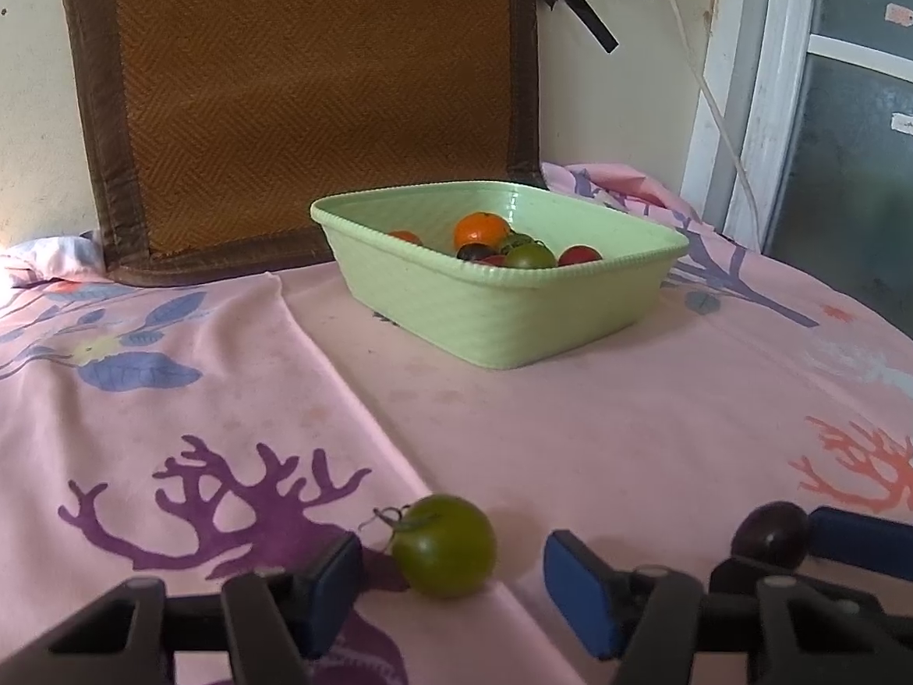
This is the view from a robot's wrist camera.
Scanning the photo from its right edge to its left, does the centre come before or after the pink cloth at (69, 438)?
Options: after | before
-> before
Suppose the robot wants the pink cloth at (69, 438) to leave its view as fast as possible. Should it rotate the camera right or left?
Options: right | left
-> right
